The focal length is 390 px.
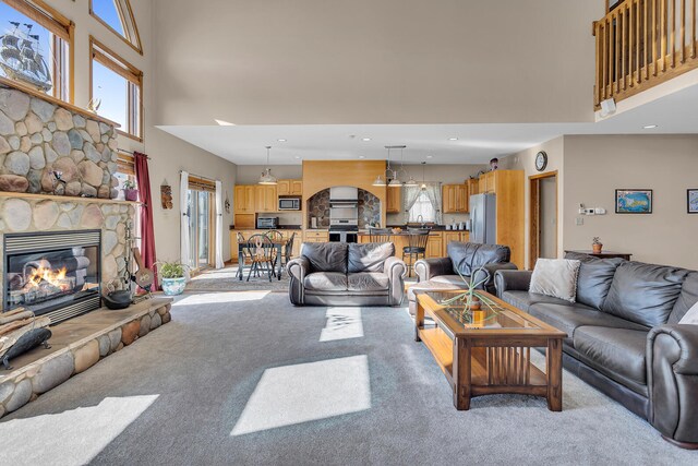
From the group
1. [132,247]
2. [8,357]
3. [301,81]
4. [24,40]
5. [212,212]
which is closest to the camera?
[8,357]

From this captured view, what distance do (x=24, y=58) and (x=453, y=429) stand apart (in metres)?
4.87

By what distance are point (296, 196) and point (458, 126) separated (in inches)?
216

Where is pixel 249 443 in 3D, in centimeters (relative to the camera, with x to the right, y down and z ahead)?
(-52, 111, 206)

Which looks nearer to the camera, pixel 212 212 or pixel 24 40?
pixel 24 40

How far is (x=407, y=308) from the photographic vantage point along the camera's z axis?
5.11 metres

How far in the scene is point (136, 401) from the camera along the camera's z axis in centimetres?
255

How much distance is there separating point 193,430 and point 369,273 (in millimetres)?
3534

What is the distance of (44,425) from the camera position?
7.41 feet

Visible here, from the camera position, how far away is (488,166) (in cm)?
1014

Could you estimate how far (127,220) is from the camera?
15.0ft

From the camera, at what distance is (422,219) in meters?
10.5

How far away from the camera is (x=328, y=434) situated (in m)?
2.14

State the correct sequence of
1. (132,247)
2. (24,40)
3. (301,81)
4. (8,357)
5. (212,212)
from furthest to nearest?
1. (212,212)
2. (301,81)
3. (132,247)
4. (24,40)
5. (8,357)

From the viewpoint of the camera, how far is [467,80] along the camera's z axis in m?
5.86

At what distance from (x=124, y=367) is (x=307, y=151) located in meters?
6.08

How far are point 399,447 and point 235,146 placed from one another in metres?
7.06

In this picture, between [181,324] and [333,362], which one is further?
[181,324]

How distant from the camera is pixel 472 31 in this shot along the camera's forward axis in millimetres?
5852

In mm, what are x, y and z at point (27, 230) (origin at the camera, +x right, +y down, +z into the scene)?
(-2622, -18, 3203)

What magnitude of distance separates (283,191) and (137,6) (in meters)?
5.42

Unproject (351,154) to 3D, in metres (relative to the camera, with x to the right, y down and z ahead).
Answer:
(0.06, -1.75, 8.77)

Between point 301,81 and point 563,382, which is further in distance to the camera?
point 301,81
